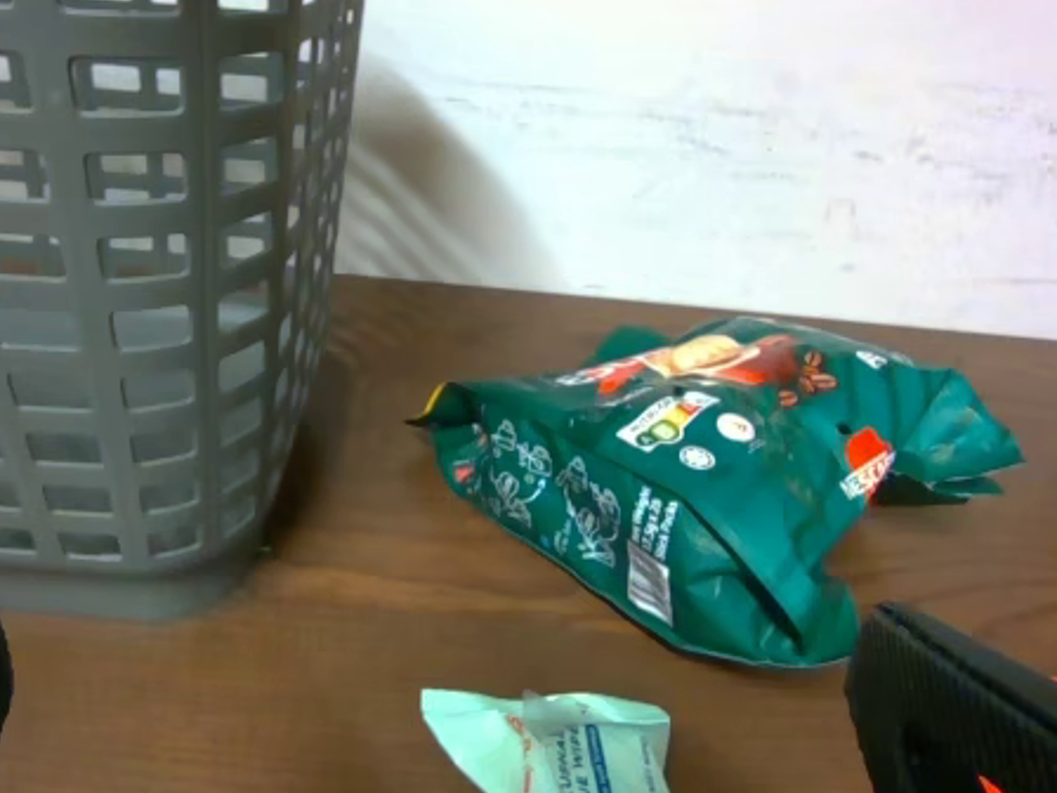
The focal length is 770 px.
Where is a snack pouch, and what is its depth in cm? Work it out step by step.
Location: (562, 754)
Edge pixels: (449, 754), (664, 760)
Size in the image = √((664 - 449)² + (760 - 754)²) = 215 px
Actual size ≈ 6.8 cm
Distance from the camera = focal length × actual size / size in the image = 770 × 6.8 / 215 = 24.4 cm
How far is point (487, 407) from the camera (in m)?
0.357
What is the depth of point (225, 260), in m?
0.223
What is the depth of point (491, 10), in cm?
51.2
